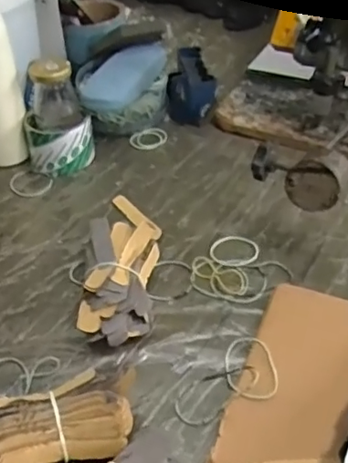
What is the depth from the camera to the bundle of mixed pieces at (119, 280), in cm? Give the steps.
Edge pixels: (131, 202), (110, 346)
True size parallel to the image plane ≈ 13.4 cm
Size in the image = √((131 − 110)² + (346 − 202)²) = 146 px
Focal length ≈ 570 px
Depth = focal length × true size / size in the image = 570 × 13.4 / 146 = 52.3 cm
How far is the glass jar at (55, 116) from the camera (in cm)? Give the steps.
Edge pixels: (49, 57), (64, 175)
True size parallel to the image plane ≈ 14.6 cm
Size in the image = √((64 − 49)² + (175 − 57)²) = 119 px
Depth = focal length × true size / size in the image = 570 × 14.6 / 119 = 69.9 cm
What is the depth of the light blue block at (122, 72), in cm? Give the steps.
Edge pixels: (90, 108), (161, 42)
True size parallel to the image plane ≈ 12.2 cm
Size in the image = √((161 − 90)² + (108 − 42)²) = 97 px
Depth = focal length × true size / size in the image = 570 × 12.2 / 97 = 71.7 cm
